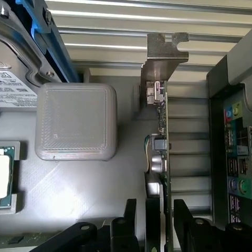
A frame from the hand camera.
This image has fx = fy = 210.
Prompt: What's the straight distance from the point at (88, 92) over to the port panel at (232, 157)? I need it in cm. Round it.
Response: My estimate is 17 cm.

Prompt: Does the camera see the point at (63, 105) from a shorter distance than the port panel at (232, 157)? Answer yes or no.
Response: Yes.

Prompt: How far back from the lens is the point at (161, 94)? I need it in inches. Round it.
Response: Maybe 5 in.

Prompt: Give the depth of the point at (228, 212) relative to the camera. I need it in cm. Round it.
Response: It's 19 cm away.

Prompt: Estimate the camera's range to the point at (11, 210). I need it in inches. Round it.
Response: Somewhere near 7 in.

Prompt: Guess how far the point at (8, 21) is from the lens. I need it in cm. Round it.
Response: Maybe 8 cm.

